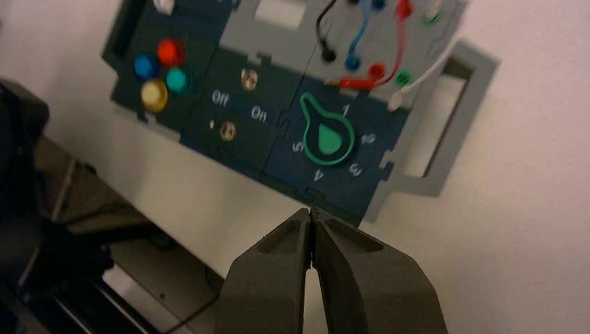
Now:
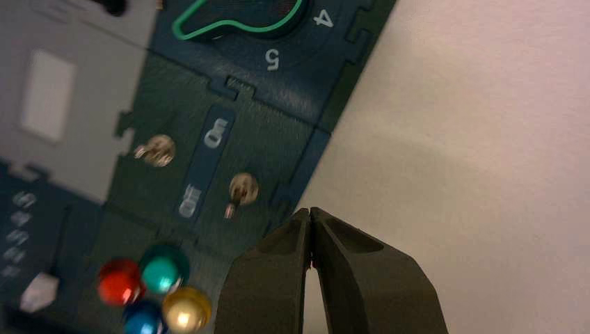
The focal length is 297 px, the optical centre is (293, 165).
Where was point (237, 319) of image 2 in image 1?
on the gripper
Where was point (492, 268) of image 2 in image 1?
[581, 229]
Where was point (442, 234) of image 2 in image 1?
[522, 189]
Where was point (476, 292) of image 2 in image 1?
[568, 256]
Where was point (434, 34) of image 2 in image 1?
[501, 31]
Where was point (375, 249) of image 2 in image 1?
on the gripper
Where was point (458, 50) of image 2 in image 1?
[521, 41]
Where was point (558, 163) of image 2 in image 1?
out of view
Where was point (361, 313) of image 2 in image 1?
on the gripper
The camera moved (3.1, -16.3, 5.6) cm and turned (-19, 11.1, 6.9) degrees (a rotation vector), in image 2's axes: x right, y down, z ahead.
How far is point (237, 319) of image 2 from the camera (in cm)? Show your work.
Match in image 1: it moves with the camera, so can't triangulate
Depth by eye ≈ 6.9 cm
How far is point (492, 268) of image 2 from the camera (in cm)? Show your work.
Match in image 1: (581, 229)
Lens distortion: small
Without the rotation = (581, 229) rotated by (19, -11.1, -6.9) degrees = (486, 100)
Parallax in y = 100 − 268 = -168 px
Pixels from centre = 100 − 165 = -65 px
Depth = (focal length × move down − pixels from centre × move ahead) / parallax = (297 × (-16.3) − (-65) × 5.6) / (-168) = (-4841.1 − (-364)) / (-168) = -4477.1 / (-168) = 26.6 cm
